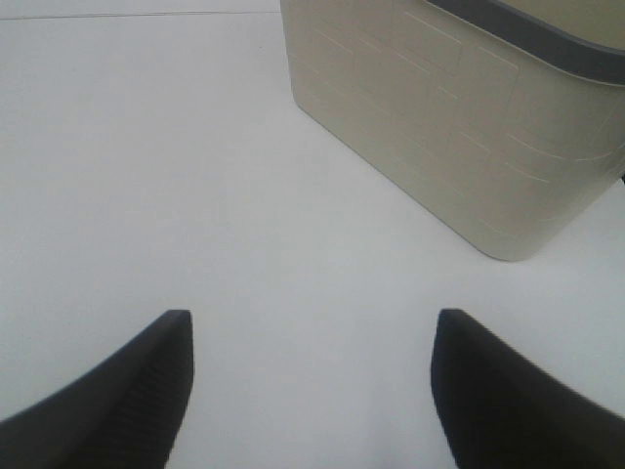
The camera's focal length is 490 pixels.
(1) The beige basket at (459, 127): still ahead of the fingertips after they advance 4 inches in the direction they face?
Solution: yes
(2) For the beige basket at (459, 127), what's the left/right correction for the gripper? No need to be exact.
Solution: Close to 11 centimeters to the right.
